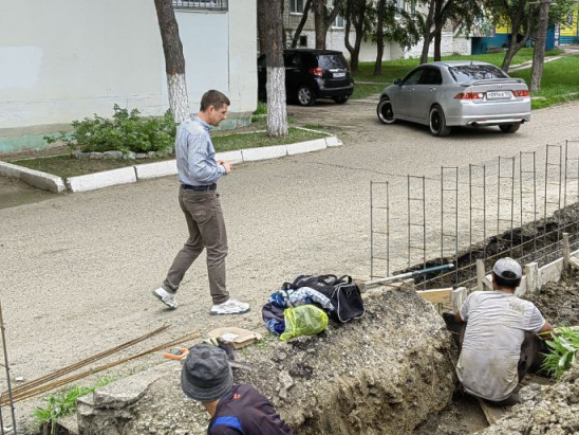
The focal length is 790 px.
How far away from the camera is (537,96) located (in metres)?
20.7

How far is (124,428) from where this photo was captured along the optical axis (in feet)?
15.2

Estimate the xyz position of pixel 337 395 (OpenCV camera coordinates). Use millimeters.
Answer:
(316, 1146, 5176)

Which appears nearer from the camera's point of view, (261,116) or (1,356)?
(1,356)

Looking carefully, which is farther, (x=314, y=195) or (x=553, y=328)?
(x=314, y=195)

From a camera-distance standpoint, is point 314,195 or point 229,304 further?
point 314,195

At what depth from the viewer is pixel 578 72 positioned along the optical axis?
98.5ft

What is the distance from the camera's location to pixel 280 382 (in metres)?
4.99

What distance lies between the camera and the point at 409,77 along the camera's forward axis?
16.7m

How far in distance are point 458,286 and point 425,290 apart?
0.30 metres

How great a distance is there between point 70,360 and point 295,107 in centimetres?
1593

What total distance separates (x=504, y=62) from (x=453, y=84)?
10.7 metres

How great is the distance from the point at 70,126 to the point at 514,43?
16.3 meters

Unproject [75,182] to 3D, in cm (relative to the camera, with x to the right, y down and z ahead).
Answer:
(-295, -49, 1132)

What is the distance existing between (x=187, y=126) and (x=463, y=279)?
10.2ft

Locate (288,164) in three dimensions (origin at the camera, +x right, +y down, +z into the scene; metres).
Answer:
(0.00, -0.87, 13.02)

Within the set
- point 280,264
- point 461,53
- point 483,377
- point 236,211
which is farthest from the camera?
point 461,53

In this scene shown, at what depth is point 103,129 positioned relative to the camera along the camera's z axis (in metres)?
12.9

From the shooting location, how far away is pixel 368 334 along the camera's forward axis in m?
5.71

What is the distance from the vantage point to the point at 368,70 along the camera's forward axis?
34.3 metres

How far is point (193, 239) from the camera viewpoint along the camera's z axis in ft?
21.4

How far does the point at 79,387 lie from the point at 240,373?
108 centimetres

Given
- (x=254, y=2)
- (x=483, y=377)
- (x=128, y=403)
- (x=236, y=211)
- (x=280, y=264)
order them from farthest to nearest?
(x=254, y=2) > (x=236, y=211) > (x=280, y=264) > (x=483, y=377) > (x=128, y=403)
